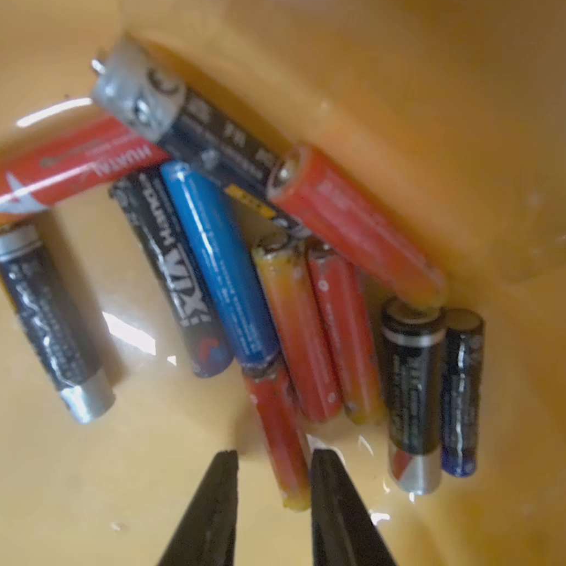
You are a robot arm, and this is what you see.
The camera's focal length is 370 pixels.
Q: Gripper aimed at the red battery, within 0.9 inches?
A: Yes.
